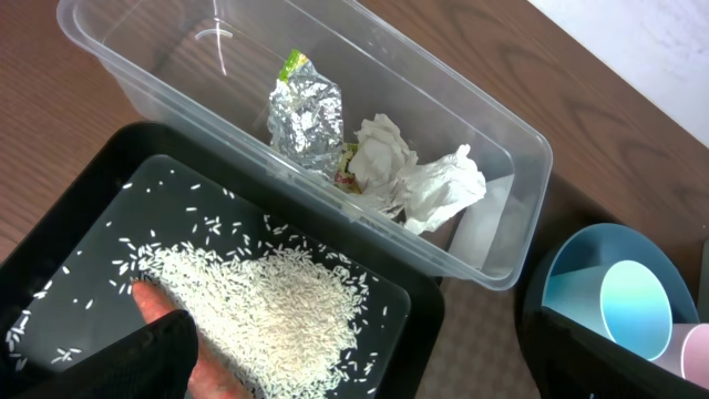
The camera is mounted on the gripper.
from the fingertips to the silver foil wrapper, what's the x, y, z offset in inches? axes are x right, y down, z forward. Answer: -1.5, -4.6, 7.5
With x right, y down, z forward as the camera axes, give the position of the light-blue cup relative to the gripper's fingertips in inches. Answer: 8.9, 2.0, 8.6
